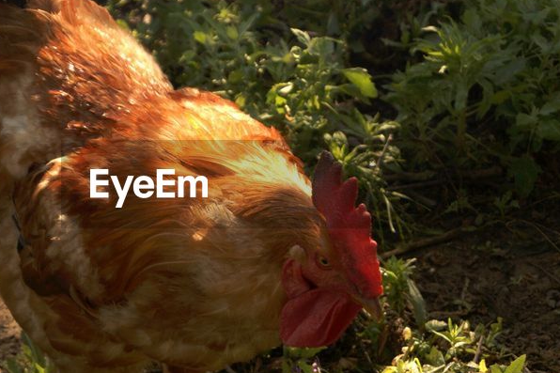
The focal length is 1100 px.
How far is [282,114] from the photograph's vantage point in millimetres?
4545

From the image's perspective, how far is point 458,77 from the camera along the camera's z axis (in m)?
4.29

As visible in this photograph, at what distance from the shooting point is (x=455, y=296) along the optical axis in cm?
427

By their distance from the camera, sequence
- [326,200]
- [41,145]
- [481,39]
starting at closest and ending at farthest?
[326,200]
[41,145]
[481,39]

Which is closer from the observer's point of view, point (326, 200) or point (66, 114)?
point (326, 200)

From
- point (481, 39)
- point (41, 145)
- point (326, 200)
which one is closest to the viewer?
point (326, 200)

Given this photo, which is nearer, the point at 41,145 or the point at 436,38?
the point at 41,145

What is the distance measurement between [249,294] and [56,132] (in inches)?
37.7

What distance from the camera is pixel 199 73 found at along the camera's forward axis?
4880 mm

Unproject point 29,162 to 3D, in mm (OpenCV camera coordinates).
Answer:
(-827, -81, 3614)

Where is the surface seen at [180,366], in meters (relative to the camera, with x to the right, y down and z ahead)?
(-0.31, 0.56, 3.40)

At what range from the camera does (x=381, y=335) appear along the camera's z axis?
408 centimetres

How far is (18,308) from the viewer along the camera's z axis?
3627 mm

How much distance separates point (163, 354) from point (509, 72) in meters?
1.87

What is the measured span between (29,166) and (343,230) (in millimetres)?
1177

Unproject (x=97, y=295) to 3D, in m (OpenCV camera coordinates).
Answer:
(-0.55, 0.33, 3.29)

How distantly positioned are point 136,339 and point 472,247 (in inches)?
66.3

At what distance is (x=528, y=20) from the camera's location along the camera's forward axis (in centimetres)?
441

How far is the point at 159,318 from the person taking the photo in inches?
126

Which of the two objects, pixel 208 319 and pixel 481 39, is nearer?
pixel 208 319

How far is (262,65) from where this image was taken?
15.7ft

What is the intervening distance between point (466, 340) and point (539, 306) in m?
0.37

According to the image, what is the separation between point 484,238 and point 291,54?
1.10 m
